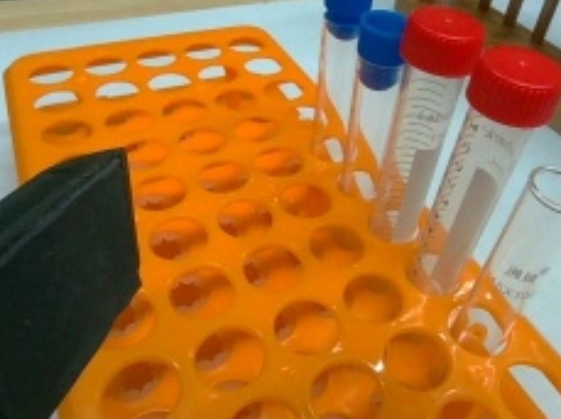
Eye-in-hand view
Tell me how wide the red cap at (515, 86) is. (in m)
about 0.020 m
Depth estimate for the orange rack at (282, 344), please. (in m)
about 0.148 m
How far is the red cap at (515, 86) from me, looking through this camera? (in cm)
about 11.6 cm
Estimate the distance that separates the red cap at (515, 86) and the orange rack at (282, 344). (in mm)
about 93 mm
